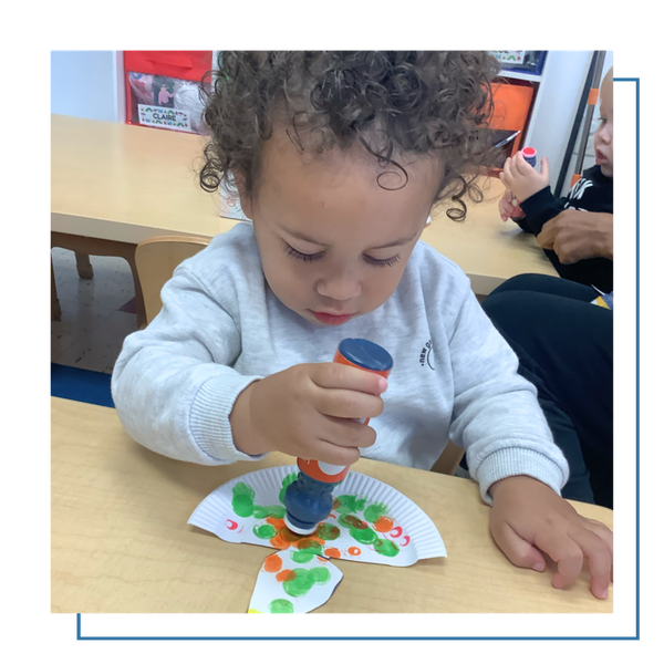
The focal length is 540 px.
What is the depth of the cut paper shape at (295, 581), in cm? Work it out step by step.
Opposite edges: (255, 582), (340, 581)
Real size ~ 7.1 cm
Size in the image = sqrt((340 - 255)**2 + (582 - 581)**2) = 85 px
Distance = focal length * real size / size in the image = 540 * 7.1 / 85 = 45.1 cm
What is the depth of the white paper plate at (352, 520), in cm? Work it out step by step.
Opposite edges: (191, 515), (446, 551)
Real size ~ 24.7 cm
Size in the image = sqrt((446 - 191)**2 + (551 - 515)**2) = 258 px
Distance = focal length * real size / size in the image = 540 * 24.7 / 258 = 51.7 cm
